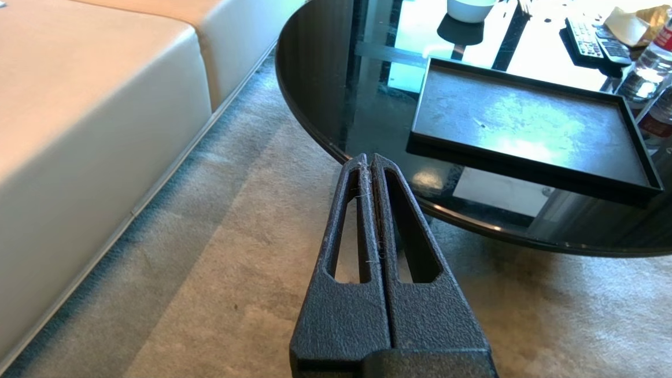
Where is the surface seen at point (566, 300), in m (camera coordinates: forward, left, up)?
(0.895, -0.552, -0.268)

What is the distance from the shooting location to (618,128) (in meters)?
0.62

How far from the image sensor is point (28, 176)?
1.741 ft

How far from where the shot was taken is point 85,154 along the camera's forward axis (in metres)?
0.62

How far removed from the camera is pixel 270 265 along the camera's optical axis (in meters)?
0.91

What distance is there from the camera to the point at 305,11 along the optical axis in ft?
2.80

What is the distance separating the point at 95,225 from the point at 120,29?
1.394ft

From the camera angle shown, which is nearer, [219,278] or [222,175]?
[219,278]

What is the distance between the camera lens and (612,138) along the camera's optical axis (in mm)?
604

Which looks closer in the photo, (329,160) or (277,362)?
(277,362)

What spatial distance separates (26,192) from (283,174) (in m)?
0.66

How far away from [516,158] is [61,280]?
0.78m

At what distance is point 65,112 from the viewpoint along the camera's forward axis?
23.40 inches

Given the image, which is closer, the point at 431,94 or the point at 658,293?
the point at 431,94

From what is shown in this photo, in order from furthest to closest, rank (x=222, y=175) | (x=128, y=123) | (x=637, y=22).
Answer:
(x=222, y=175)
(x=637, y=22)
(x=128, y=123)

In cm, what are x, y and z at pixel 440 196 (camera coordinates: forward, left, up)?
(50.3, -13.9, -1.0)

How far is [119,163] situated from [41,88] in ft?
0.56

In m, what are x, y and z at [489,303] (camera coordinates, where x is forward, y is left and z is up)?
(0.882, -0.361, -0.270)

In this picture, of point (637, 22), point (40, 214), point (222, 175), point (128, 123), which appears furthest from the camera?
point (222, 175)

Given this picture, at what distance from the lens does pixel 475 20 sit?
89.1 cm

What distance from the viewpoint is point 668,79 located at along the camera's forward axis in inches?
29.37

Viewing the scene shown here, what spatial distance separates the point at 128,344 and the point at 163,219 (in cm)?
32.8

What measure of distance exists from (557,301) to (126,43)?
44.19 inches
